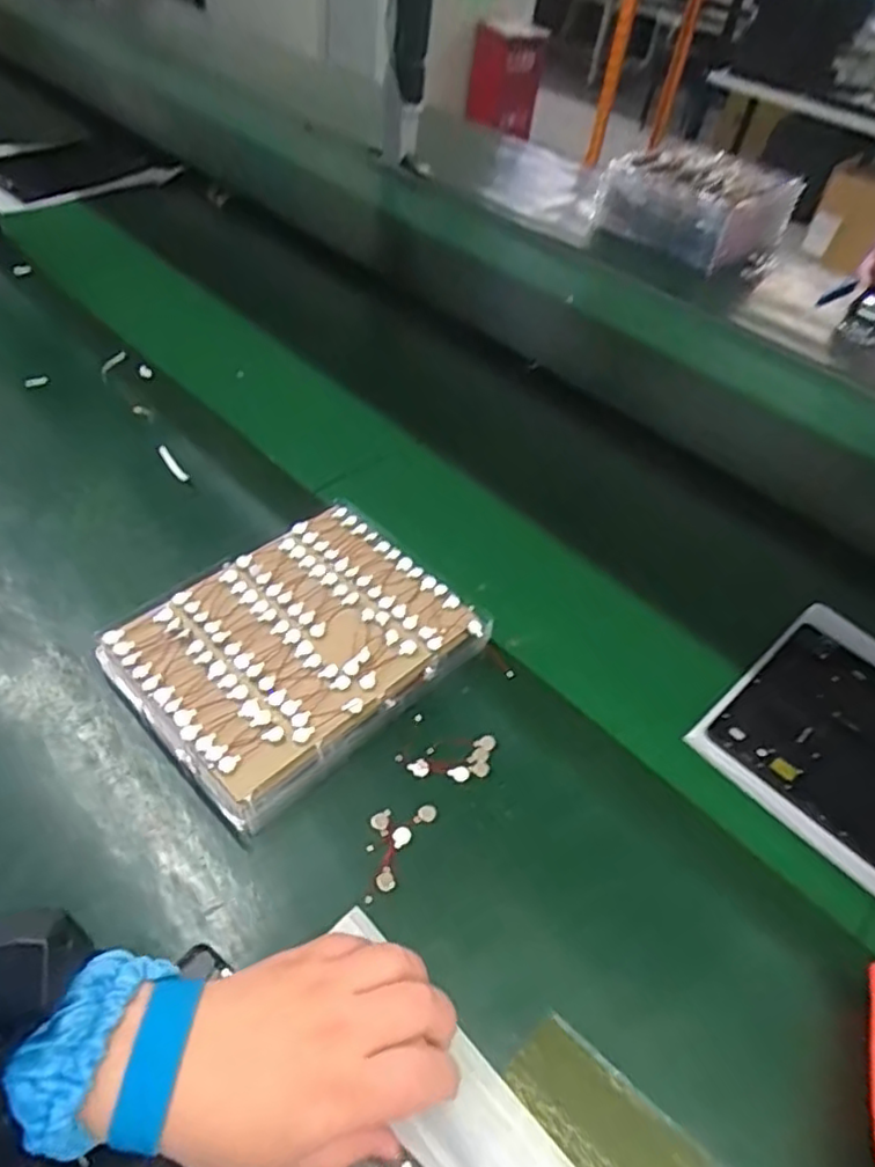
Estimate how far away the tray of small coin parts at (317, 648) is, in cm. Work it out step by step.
Opposite edges: (168, 751), (410, 556)
Actual size: about 21.3 cm
Apparent size = sqrt((410 - 168)^2 + (751 - 556)^2) = 311 px
Focal length: about 730 px
Distance from the camera = focal length * actual size / apparent size = 730 * 21.3 / 311 = 50.0 cm
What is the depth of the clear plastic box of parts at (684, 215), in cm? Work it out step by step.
Opposite edges: (600, 174), (782, 239)
Actual size: about 29.6 cm
Apparent size = sqrt((782 - 600)^2 + (239 - 174)^2) = 193 px
Distance from the camera = focal length * actual size / apparent size = 730 * 29.6 / 193 = 112.0 cm
